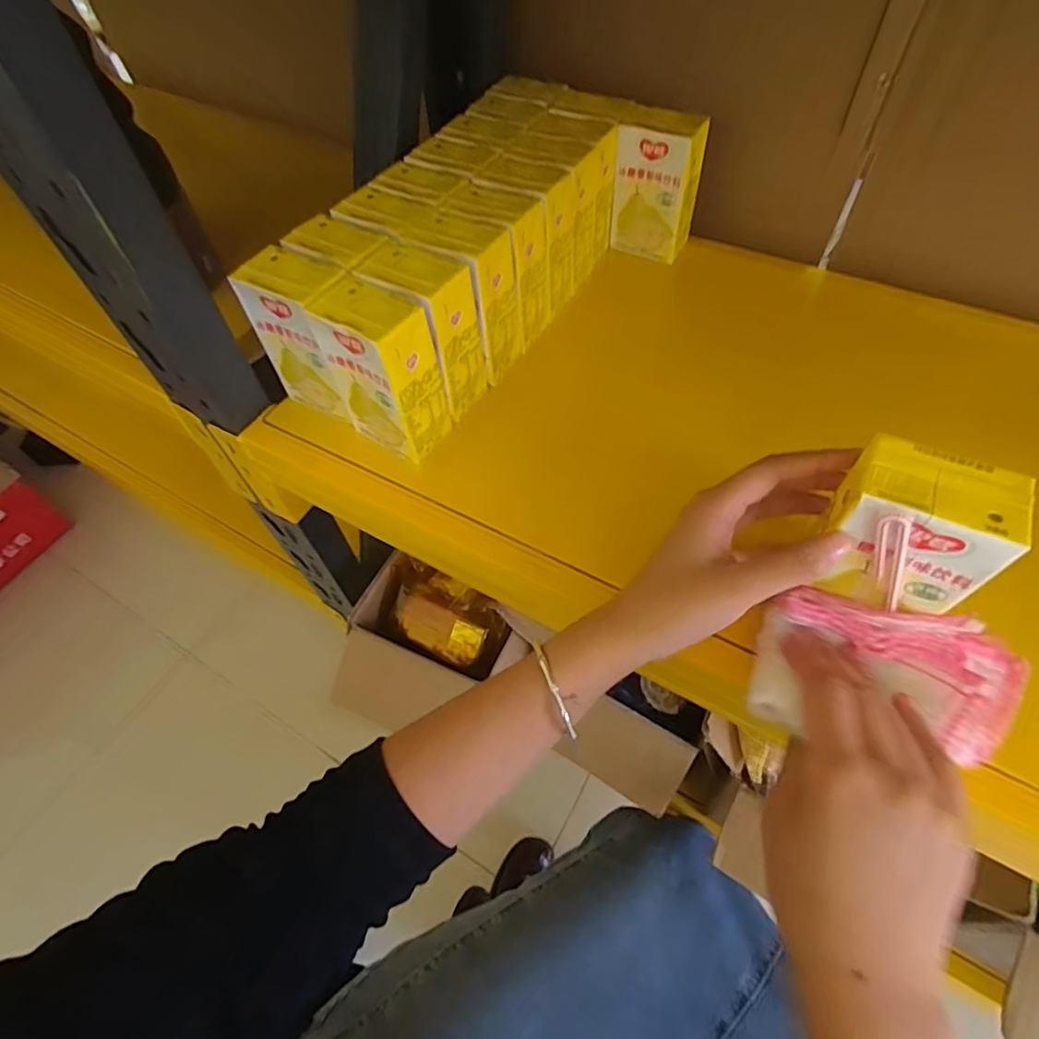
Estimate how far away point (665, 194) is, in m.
0.476
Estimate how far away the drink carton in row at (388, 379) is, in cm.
37.3
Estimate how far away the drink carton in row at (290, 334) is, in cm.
40.3
